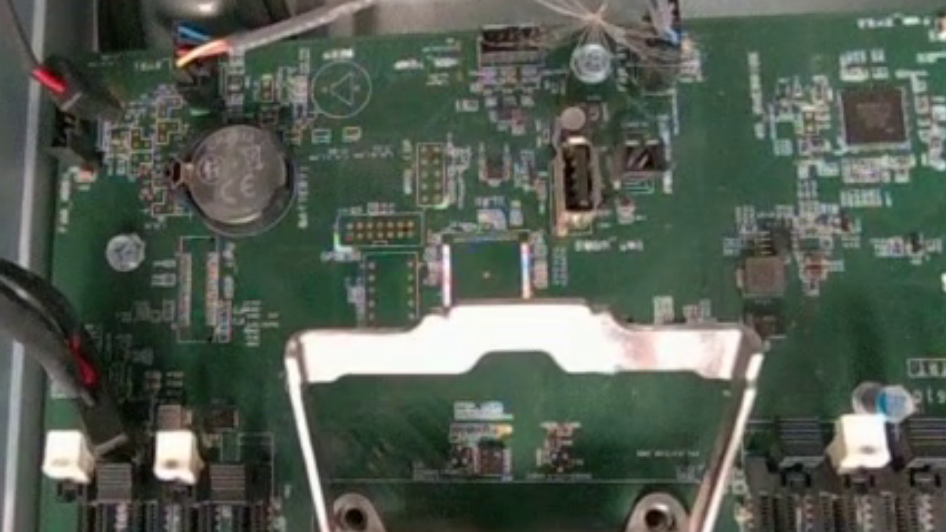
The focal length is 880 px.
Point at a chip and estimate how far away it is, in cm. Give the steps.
Location: (873, 110)
Opposite edges: (842, 116), (904, 116)
Size in the image = 904 - 842 = 62 px
Physical size: about 1.1 cm
Distance = focal length * physical size / size in the image = 880 * 1.1 / 62 = 15.6 cm
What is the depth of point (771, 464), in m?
0.149
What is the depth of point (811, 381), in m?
0.159
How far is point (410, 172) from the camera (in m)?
0.174
